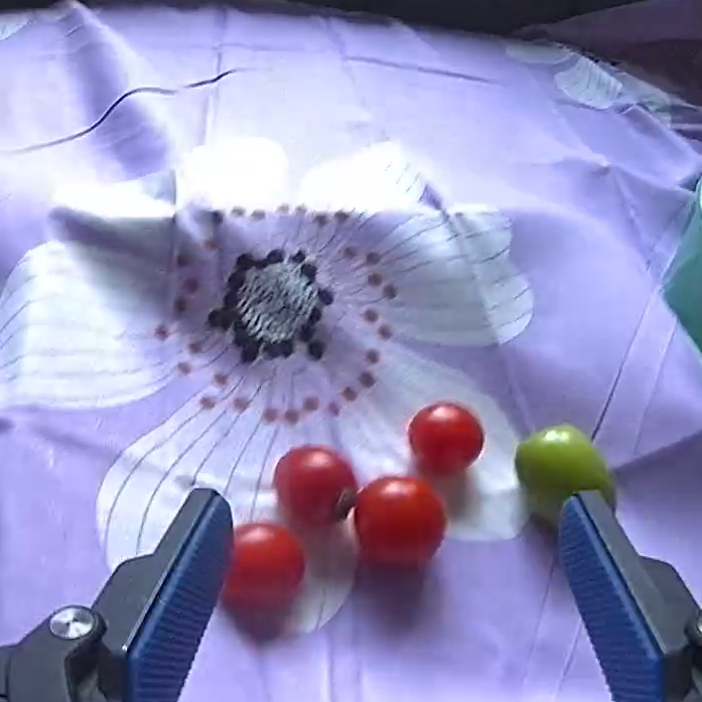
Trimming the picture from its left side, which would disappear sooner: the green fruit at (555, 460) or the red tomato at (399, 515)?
The red tomato.
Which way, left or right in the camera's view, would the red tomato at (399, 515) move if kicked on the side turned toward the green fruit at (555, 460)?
Left.
